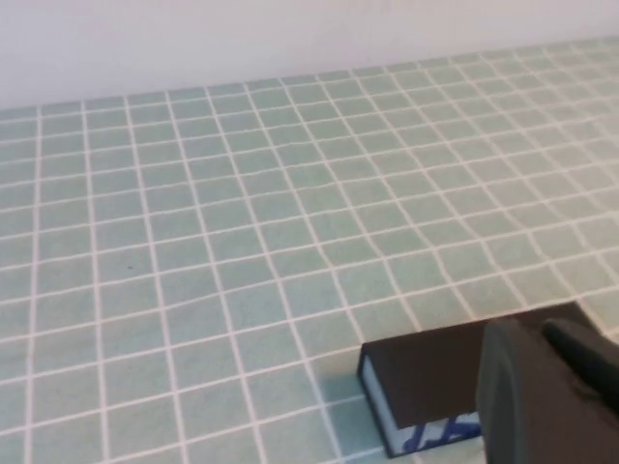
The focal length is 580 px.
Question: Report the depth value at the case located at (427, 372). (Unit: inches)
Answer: Looks like 15.3 in.

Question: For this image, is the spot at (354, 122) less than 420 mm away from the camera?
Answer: No

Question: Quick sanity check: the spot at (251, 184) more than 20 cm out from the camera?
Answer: Yes

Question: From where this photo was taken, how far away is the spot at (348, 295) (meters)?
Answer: Roughly 0.489 m.

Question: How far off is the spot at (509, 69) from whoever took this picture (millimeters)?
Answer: Approximately 790 mm.

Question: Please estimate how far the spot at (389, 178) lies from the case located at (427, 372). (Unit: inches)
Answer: Approximately 10.6 in.

